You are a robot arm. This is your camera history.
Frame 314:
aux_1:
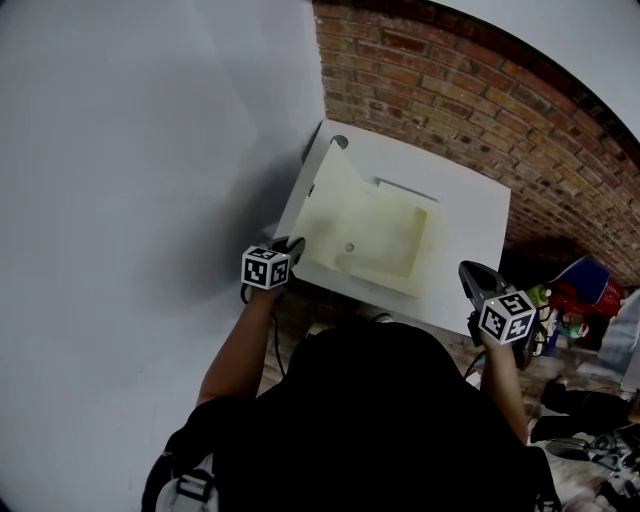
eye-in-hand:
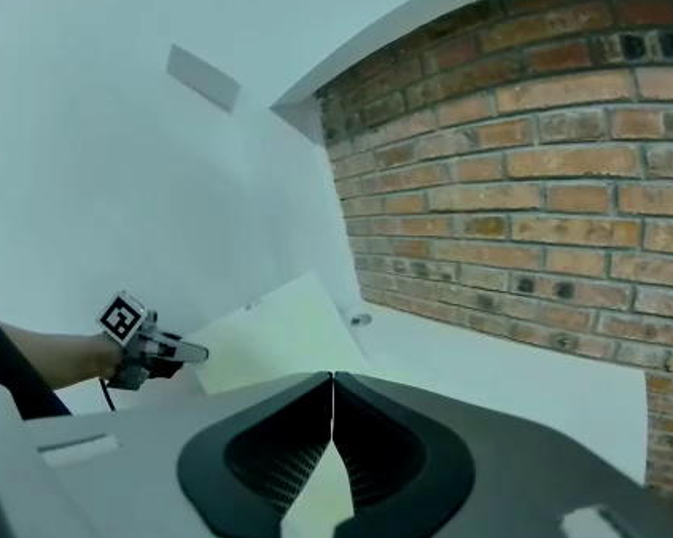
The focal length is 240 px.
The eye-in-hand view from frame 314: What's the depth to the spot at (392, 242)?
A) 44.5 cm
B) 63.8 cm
B

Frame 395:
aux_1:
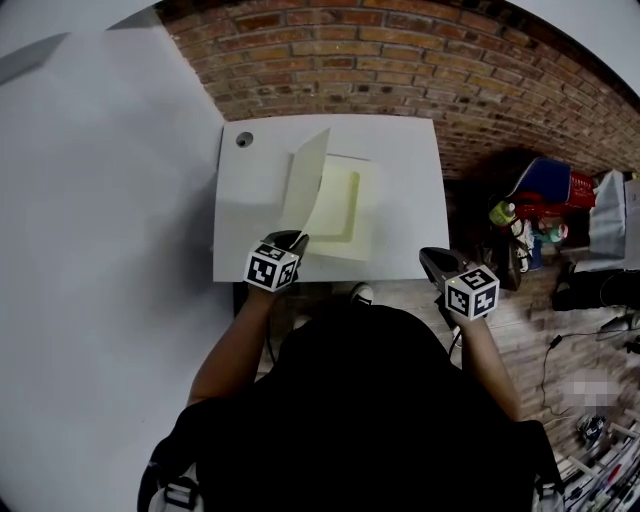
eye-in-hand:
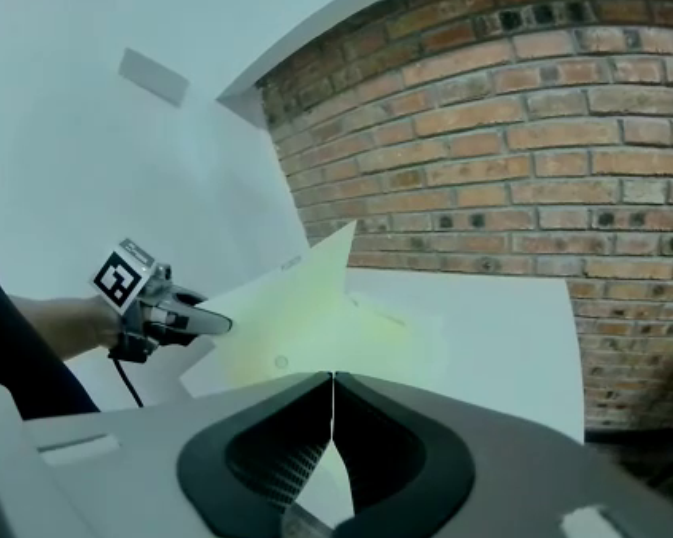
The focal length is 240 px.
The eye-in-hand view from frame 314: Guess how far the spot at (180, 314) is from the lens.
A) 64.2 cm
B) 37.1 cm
A

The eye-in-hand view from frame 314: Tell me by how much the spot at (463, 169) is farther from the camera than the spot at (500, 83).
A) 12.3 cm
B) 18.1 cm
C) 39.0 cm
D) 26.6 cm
A

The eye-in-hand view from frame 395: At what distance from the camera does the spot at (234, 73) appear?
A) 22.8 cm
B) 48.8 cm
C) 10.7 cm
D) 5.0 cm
B

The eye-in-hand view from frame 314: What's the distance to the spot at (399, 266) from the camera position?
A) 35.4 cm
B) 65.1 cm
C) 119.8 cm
B

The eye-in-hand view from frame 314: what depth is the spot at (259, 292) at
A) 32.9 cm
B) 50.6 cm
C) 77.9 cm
C

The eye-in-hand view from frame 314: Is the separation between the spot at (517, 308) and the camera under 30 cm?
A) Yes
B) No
B

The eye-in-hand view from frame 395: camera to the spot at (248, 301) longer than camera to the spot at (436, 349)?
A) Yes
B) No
B

